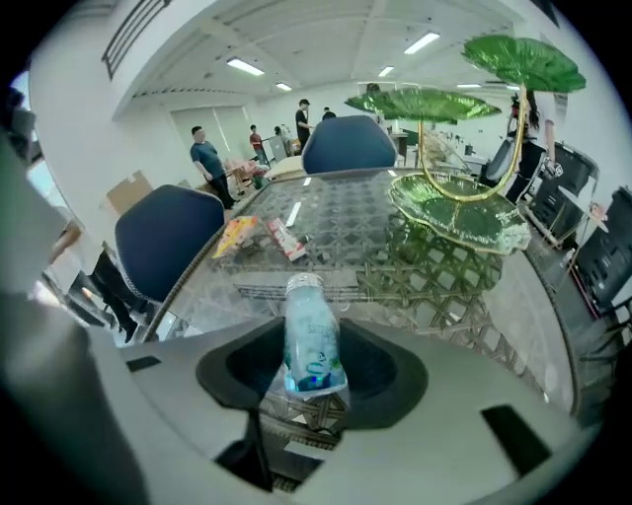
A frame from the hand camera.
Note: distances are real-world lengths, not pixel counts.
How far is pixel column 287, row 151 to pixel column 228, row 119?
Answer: ~224.6 cm
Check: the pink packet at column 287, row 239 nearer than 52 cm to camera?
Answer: yes
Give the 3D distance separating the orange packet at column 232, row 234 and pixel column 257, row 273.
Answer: ~8.8 cm
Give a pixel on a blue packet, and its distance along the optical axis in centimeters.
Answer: I can't spot any blue packet.
